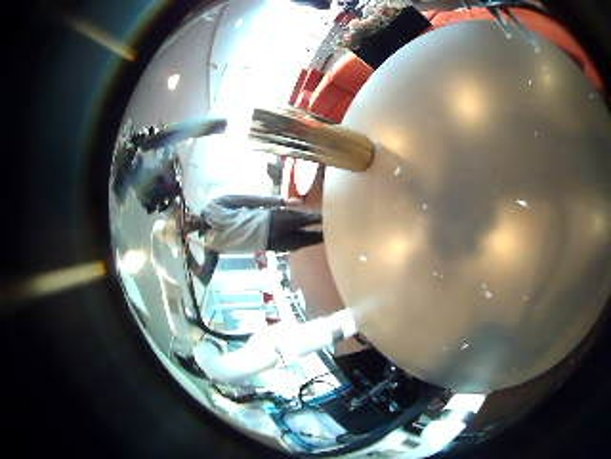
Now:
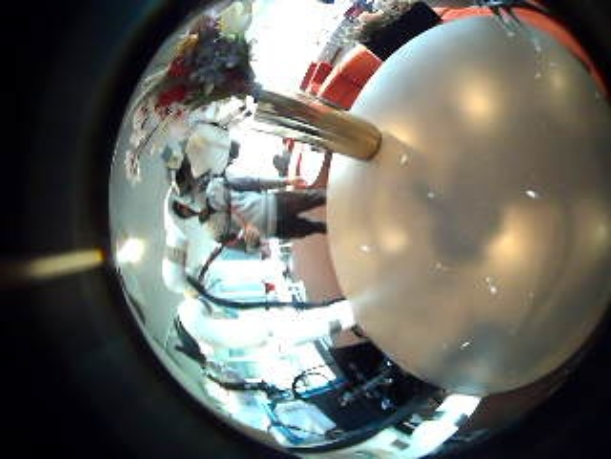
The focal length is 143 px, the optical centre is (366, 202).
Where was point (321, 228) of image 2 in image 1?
[318, 239]
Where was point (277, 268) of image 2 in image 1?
[275, 278]
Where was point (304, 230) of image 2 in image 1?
[301, 242]
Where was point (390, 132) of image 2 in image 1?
[383, 144]
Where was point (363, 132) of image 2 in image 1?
[356, 145]
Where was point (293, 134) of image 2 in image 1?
[284, 151]
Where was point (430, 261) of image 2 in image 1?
[428, 267]
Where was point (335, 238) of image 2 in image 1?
[332, 248]
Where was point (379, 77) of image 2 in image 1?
[370, 87]
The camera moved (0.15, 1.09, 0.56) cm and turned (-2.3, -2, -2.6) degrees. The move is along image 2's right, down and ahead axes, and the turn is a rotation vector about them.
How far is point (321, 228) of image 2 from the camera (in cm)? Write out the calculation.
Same point in image 1: (318, 239)
Lens distortion: small
With the camera's turn undone = (318, 239) rotated by (2.3, 2, 2.6) degrees = (322, 231)
Shift in y = 231 − 228 = 3 px, too small to triangulate
Depth by eye ≈ 121.3 cm
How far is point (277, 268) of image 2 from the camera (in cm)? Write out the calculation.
Same point in image 1: (275, 278)
Lens distortion: too large to triangulate
Depth by eye ≈ 402.4 cm
